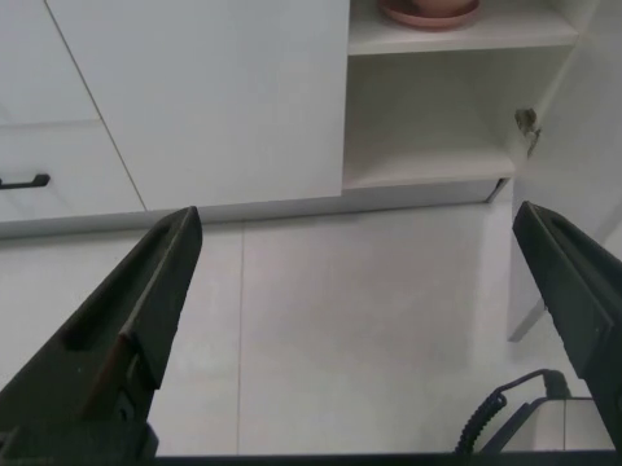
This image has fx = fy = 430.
For the spot at 127,152 versus the spot at 604,372, the deeper object is the spot at 127,152.
With the spot at 314,70 set to zero depth, the spot at 407,232 sits at 291 millimeters.
The scene depth at the spot at 40,93 is 615 millimeters.
The plate at 434,21 has a depth from the camera of 639 millimeters.
The distance from the camera to the spot at 323,49 is 605 millimeters.
Looking through the camera, the spot at 267,409 is about 685 millimeters away.
